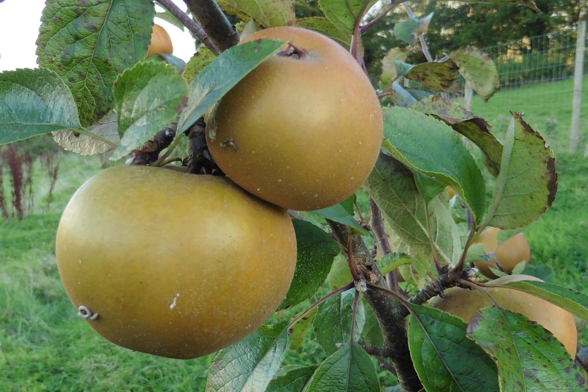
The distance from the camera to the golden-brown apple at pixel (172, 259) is 9.0 inches.
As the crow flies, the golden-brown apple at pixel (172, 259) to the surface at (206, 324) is 1.0 inches.
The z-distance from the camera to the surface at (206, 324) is 9.4 inches.
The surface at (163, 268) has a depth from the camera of 9.0 inches.
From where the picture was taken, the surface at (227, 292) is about 9.3 inches away.
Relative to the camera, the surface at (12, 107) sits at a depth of 9.6 inches.
